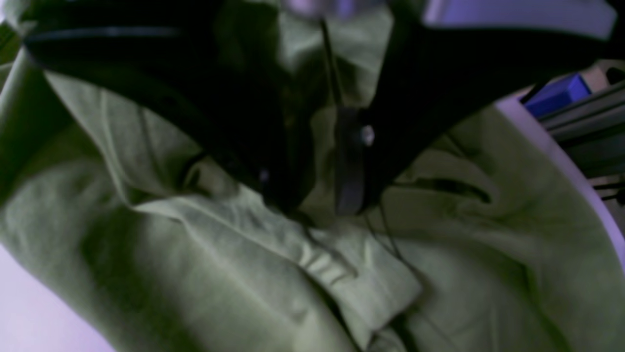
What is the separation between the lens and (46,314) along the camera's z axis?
97 mm

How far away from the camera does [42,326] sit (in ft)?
0.315

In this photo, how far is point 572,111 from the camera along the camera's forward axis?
0.258 metres

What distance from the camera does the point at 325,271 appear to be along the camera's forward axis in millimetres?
106

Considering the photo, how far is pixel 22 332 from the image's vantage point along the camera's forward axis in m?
0.094

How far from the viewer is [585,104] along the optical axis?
24.7cm

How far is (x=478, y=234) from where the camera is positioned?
0.139 m
